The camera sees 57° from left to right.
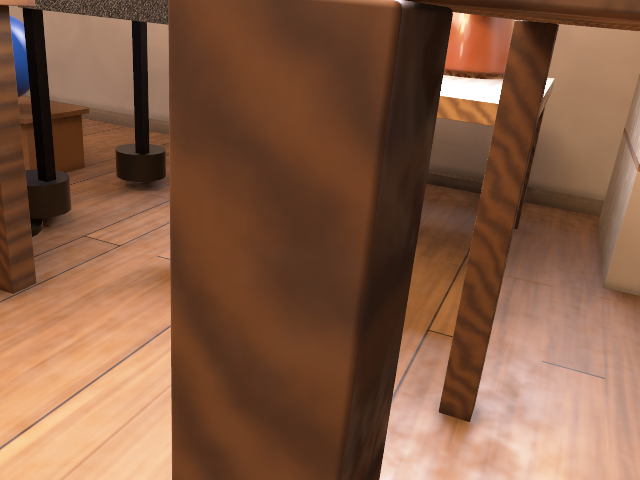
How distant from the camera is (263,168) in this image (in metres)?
0.151

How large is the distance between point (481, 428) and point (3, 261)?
111.1cm

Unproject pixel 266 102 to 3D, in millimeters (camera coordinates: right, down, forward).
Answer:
(-13, -34, 145)

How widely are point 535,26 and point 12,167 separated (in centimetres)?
110.8

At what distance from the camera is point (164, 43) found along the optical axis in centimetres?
300.4

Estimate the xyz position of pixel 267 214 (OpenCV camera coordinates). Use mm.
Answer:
(-14, -7, 155)

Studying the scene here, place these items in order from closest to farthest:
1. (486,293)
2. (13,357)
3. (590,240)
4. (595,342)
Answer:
1. (486,293)
2. (13,357)
3. (595,342)
4. (590,240)

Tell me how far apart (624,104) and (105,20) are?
8.238 feet

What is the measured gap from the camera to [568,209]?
242.9 centimetres

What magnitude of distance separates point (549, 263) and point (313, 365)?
1.859 m

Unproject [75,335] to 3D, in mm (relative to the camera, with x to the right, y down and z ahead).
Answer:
(-520, 203, 1262)

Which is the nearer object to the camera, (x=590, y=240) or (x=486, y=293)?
(x=486, y=293)

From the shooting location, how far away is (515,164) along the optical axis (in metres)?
0.928

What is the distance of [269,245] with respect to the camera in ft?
0.516

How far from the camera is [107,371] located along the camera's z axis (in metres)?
1.154

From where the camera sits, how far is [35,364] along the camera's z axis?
115.5 centimetres

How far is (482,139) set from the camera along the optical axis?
2.543 meters

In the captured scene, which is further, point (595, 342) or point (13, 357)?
point (595, 342)

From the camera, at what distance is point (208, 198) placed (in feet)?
0.526

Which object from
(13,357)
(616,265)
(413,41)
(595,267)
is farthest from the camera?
(595,267)

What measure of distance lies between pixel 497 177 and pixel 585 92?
5.431ft

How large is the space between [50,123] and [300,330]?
5.821ft

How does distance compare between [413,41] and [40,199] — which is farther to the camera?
[40,199]
